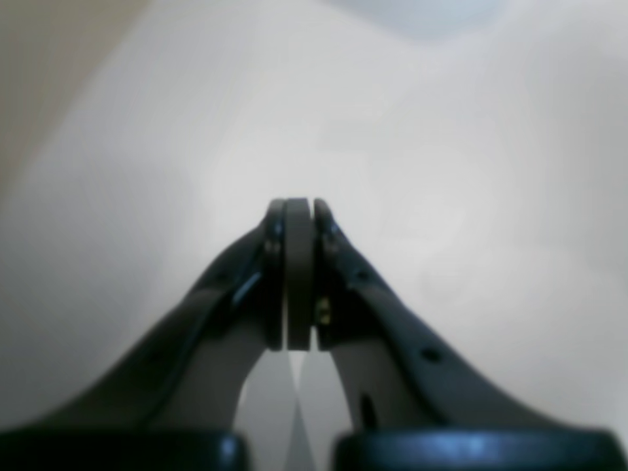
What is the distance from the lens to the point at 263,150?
0.587ft

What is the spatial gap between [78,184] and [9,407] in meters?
0.113

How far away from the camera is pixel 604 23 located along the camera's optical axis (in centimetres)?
18.0

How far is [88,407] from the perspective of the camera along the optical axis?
0.049 metres

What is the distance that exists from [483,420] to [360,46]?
18.8 centimetres

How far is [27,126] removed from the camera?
0.643 feet

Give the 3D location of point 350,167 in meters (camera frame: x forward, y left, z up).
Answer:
(0.173, -0.017, 0.033)

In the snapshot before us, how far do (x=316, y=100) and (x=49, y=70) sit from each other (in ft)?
0.539

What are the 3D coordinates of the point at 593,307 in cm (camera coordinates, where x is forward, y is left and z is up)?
(14.8, -11.3, -2.9)

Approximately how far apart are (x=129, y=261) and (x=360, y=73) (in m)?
0.150

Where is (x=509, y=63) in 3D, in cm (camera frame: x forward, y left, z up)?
(17.9, -9.6, 8.4)

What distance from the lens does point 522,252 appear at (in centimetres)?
15.6

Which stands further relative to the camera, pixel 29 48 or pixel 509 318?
pixel 29 48

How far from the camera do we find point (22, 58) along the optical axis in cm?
20.9

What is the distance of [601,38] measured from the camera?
0.584ft

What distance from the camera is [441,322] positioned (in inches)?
5.97

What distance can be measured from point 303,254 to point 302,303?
13 mm

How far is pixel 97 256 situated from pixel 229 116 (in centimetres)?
9.8

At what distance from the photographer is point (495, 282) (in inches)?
6.07
